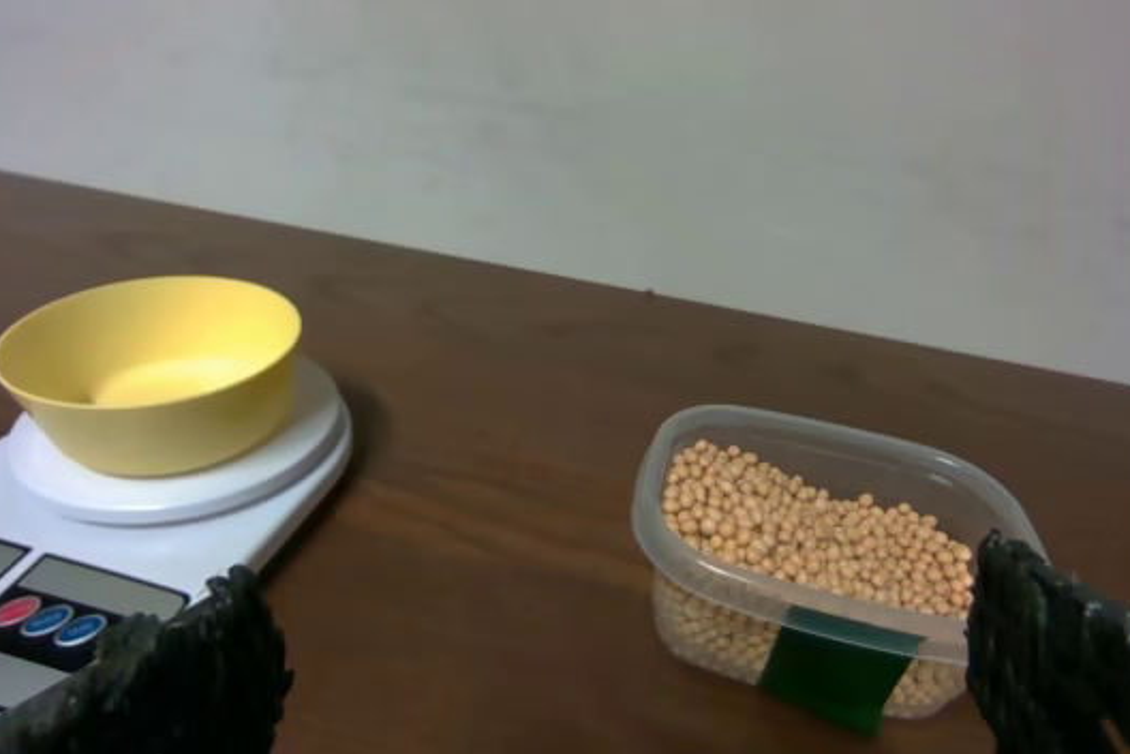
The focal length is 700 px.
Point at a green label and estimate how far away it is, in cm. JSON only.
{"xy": [831, 675], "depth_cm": 25.7}
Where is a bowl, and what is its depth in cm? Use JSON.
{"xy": [146, 367], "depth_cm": 34.1}
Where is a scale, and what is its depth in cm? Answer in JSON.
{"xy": [69, 547], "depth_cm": 27.8}
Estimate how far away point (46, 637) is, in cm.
24.8
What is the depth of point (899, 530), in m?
0.314
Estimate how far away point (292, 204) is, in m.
0.643
